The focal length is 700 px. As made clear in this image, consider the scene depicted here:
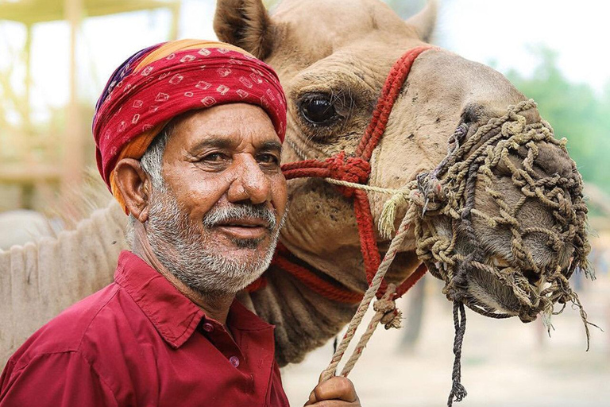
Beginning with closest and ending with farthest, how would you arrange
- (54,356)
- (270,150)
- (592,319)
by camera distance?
(54,356), (270,150), (592,319)

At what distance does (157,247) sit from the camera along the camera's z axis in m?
2.15

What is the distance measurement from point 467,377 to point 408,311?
5.16 meters

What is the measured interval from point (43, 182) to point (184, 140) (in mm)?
7406

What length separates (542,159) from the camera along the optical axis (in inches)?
83.2

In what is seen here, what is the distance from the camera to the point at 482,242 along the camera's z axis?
2.09 m

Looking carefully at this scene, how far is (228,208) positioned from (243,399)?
549mm

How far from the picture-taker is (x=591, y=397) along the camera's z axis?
43.0 ft

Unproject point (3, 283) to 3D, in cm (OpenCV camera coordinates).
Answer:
(-117, 31, 274)

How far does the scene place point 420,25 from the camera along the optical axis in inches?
137

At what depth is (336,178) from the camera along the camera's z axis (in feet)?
8.52

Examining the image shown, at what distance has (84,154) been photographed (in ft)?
36.0

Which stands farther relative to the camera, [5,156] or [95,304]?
[5,156]

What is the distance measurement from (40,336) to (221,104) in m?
0.86

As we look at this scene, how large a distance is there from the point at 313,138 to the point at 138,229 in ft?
2.64

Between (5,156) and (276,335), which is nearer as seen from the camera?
(276,335)

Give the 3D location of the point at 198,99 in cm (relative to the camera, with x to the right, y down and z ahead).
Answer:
(-32, -31, 212)

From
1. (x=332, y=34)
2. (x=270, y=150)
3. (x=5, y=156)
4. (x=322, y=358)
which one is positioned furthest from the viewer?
(x=322, y=358)

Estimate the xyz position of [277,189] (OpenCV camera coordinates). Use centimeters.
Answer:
(-9, -5, 229)

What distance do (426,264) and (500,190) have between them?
0.36m

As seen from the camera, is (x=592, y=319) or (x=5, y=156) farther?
(x=592, y=319)

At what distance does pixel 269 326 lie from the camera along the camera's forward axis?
233cm

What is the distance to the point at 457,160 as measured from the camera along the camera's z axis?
7.11 feet
